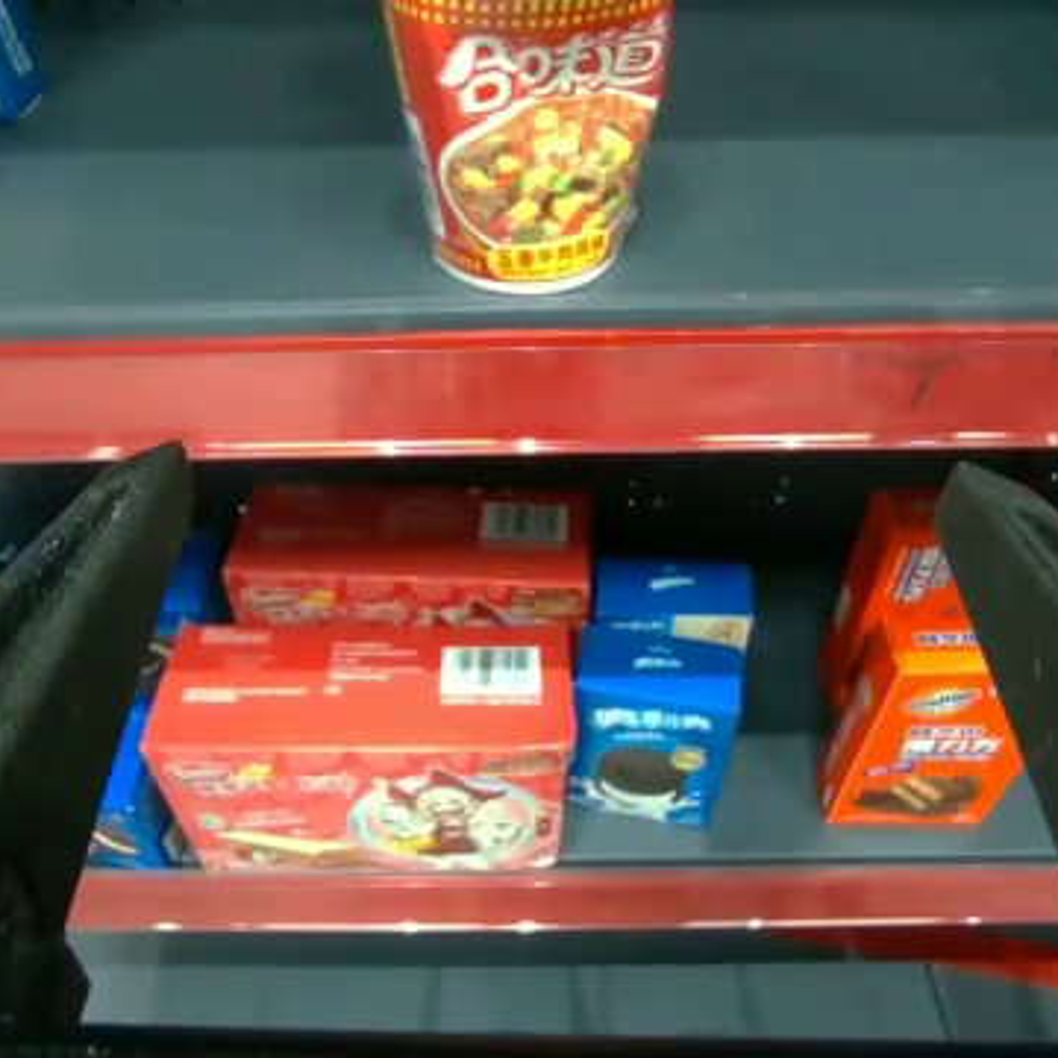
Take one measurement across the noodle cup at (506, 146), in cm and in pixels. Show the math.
Physical size ≈ 7.2 cm
Edge pixels: (415, 146), (645, 146)
Size in pixels = 645 − 415 = 230 px
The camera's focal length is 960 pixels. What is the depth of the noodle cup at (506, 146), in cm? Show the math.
Distance from the camera = focal length × physical size ÷ size in pixels = 960 × 7.2 ÷ 230 = 30.1 cm
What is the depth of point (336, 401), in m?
0.321
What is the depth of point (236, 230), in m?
0.357
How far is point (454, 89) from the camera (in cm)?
26.9
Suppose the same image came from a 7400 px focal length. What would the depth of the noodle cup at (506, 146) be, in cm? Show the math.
Distance from the camera = focal length × physical size ÷ size in pixels = 7400 × 7.2 ÷ 230 = 231.7 cm
